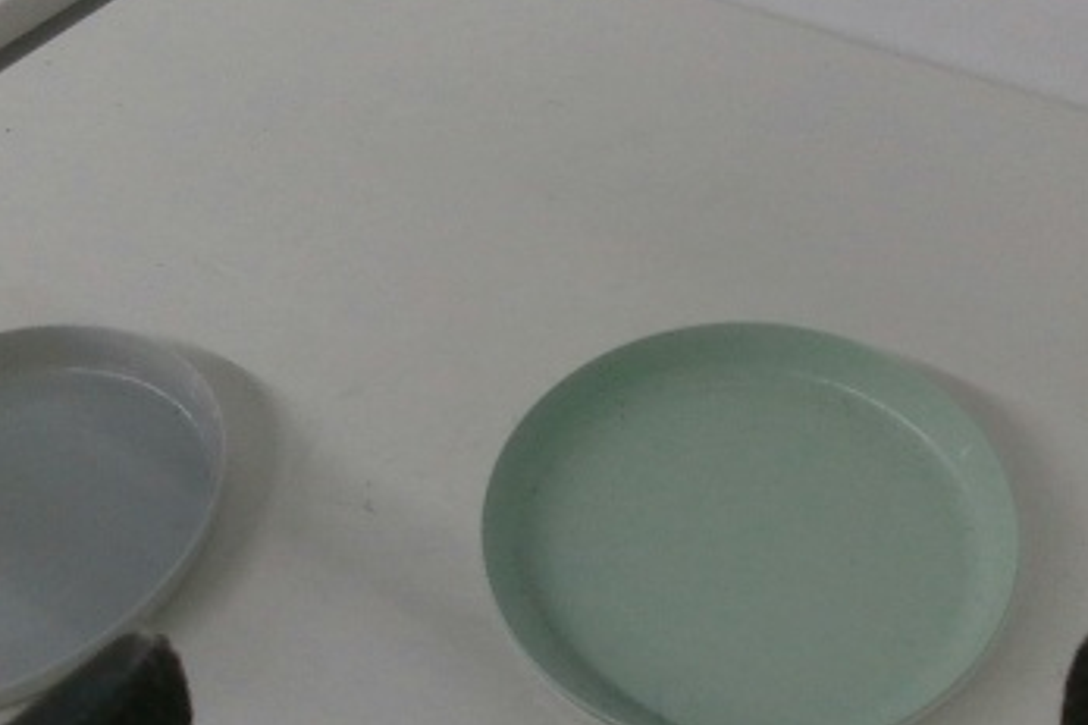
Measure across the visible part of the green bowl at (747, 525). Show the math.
True span ≈ 18.3 cm
Edge pixels: (484, 541), (1017, 541)
Span in pixels = 1017 - 484 = 533 px
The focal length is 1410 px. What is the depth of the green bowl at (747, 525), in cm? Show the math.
Depth = focal length × true span / span in pixels = 1410 × 18.3 / 533 = 48.4 cm
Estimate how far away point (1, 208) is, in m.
0.69
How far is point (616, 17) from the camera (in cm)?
75.2
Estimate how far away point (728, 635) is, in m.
0.48
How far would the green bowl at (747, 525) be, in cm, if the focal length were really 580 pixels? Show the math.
Depth = focal length × true span / span in pixels = 580 × 18.3 / 533 = 19.9 cm
